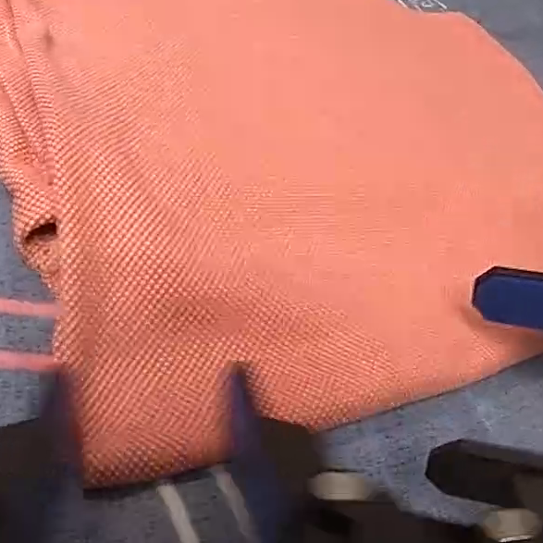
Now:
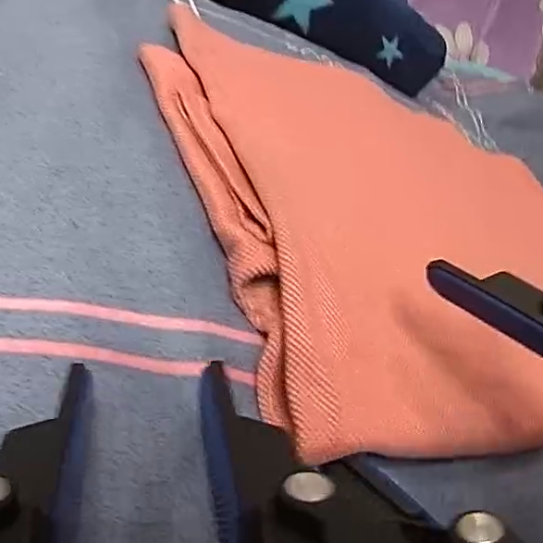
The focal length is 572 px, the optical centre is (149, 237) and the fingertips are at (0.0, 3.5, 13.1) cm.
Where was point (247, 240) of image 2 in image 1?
[28, 183]
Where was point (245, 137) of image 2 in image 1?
[59, 53]
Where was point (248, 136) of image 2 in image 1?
[66, 52]
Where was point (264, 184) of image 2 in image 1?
[54, 106]
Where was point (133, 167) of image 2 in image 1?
out of view
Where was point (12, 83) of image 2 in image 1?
out of view
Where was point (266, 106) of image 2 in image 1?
[105, 12]
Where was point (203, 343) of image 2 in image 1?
out of view
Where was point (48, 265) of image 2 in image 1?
out of view
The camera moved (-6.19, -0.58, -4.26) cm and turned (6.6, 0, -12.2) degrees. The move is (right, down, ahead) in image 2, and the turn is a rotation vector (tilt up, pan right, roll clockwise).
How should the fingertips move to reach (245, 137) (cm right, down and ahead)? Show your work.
In image 1: (59, 53)
Lens distortion: small
With the camera's turn undone = (59, 53) rotated by (-6.6, 0, 12.2) degrees = (95, 109)
Disparity in x = 95 − 245 = -150 px
Pixels from centre = 95 − 149 = -54 px
Depth = (focal length × move right − pixels from centre × move ahead) ÷ disparity = (572 × (-6.19) − (-54) × (-4.26)) ÷ (-150) = (-3540.68 − 230.04) ÷ (-150) = -3770.72 ÷ (-150) = 25.1 cm
Right of the camera = (x − centre x) × depth ÷ focal length = (245 − 149) × 25.1 ÷ 572 = 4.2 cm
Down from the camera = (y − centre y) × depth ÷ focal length = (137 − 237) × 25.1 ÷ 572 = -4.4 cm
Offset = (right, down, depth) − fingertips = (4.2, -4.4, 25.1) − (0.0, 3.5, 13.1) = (4.2, -7.9, 12.0) cm
Would the fingertips close on that exact spot? no
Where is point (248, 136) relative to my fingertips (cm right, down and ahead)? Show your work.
In image 1: (66, 52)
Lens distortion: small
With the camera's turn undone = (66, 52) rotated by (-6.6, 0, 12.2) degrees = (101, 109)
Disparity in x = 101 − 248 = -147 px
Pixels from centre = 101 − 149 = -48 px
Depth = (focal length × move right − pixels from centre × move ahead) ÷ disparity = (572 × (-6.19) − (-48) × (-4.26)) ÷ (-147) = (-3540.68 − 204.48) ÷ (-147) = -3745.16 ÷ (-147) = 25.5 cm
Right of the camera ≈ 4.5 cm
Down from the camera ≈ -4.6 cm
Offset = (right, down, depth) − fingertips = (4.5, -4.6, 25.5) − (0.0, 3.5, 13.1) = (4.5, -8.1, 12.4) cm
Would the fingertips close on that exact spot? no
